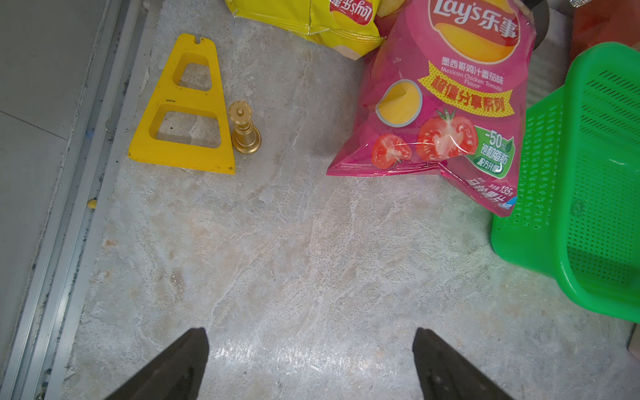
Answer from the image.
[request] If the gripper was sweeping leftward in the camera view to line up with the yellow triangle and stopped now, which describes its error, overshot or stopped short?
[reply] stopped short
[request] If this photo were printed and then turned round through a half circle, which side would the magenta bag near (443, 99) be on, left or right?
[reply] left
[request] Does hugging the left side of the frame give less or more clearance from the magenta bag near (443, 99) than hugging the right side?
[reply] more
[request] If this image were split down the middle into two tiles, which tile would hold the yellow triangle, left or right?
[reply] left
